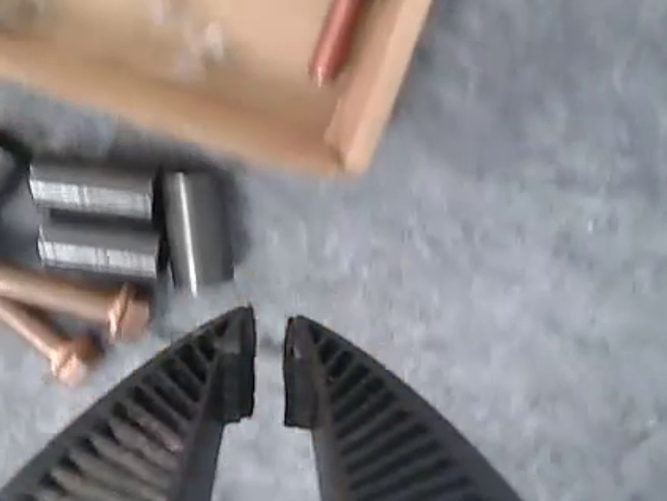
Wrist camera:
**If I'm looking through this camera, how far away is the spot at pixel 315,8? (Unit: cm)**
It's about 20.5 cm away.

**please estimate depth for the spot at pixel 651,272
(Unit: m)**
Maybe 0.210 m.

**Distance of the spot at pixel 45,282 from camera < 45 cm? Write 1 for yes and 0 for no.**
1

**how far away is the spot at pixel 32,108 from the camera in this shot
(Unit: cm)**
Roughly 21.1 cm.

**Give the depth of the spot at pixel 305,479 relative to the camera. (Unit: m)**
0.228 m from the camera.

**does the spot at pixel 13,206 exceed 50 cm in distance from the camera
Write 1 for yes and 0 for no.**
0

